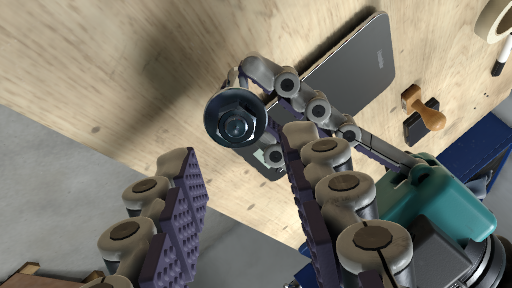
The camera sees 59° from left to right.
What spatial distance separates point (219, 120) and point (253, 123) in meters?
0.015

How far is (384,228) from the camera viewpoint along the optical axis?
9.2 cm

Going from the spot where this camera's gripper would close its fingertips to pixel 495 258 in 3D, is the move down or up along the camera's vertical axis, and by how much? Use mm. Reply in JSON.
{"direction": "down", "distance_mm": 56}

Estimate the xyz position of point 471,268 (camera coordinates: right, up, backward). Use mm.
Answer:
(128, -74, -271)

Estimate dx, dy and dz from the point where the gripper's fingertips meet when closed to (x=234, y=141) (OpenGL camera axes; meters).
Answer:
(-0.005, 0.016, -0.049)

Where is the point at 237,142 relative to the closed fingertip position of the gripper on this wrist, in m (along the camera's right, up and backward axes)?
(-0.004, 0.015, -0.049)

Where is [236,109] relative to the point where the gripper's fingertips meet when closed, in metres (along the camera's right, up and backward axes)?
(-0.004, 0.029, -0.044)

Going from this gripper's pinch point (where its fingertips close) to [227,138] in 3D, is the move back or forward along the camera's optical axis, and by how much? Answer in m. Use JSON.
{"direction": "forward", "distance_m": 0.048}

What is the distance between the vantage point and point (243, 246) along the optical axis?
3.097 m

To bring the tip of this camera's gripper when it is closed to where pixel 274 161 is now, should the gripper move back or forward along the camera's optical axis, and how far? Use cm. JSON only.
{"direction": "forward", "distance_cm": 12.6}

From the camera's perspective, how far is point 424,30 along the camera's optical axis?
1.971 feet

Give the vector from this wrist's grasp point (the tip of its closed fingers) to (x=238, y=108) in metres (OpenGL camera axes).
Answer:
(-0.003, 0.029, -0.044)

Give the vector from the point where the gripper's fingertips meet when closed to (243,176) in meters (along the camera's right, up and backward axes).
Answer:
(-0.012, -0.028, -0.445)

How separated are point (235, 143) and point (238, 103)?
17mm

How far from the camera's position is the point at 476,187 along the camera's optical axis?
4.423 ft

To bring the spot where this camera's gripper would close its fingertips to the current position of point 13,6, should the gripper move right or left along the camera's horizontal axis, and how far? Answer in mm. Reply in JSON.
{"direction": "left", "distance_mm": 135}

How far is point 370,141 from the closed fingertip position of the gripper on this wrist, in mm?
148

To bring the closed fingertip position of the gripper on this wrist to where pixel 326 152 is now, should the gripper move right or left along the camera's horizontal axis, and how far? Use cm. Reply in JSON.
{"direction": "right", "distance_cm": 2.5}

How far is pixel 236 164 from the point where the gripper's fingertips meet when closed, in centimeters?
41.0

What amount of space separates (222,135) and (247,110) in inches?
0.60
